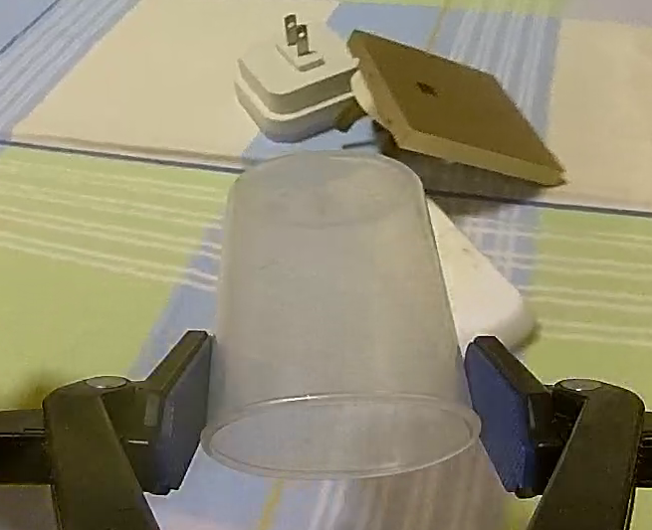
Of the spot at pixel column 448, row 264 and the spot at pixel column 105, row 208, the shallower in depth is the spot at pixel column 448, row 264.
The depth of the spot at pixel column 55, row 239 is 34.1 cm.
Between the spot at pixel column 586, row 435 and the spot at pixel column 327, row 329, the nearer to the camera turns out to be the spot at pixel column 586, row 435.
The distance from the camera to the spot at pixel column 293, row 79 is 36.5 cm.
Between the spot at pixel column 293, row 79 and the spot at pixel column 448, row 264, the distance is 13.6 cm.
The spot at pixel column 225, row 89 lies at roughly 41.1 cm from the camera.
